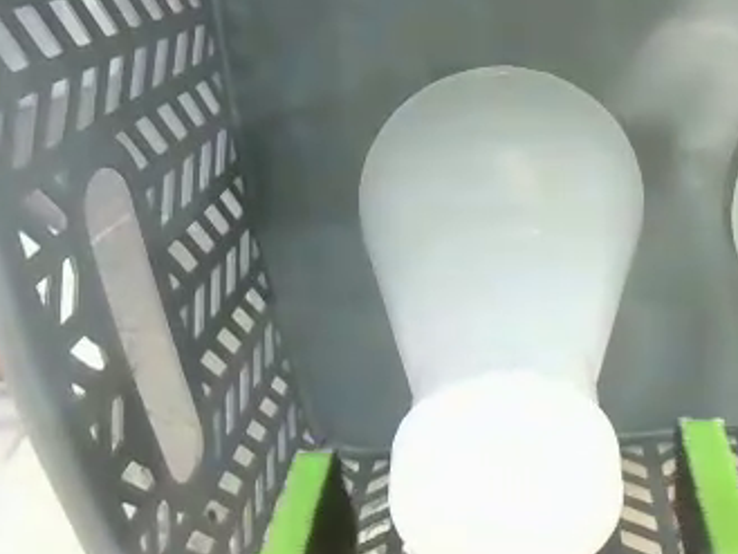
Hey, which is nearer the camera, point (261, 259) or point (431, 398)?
Point (431, 398) is nearer.
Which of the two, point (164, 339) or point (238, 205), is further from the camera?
Point (238, 205) sits farther back.
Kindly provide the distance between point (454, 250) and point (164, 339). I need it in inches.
Straight line: 3.1 inches.
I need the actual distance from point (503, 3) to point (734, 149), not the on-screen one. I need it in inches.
roughly 3.3 inches
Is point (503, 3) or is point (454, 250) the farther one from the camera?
I think point (503, 3).
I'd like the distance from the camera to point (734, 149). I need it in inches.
Close to 8.9 inches.
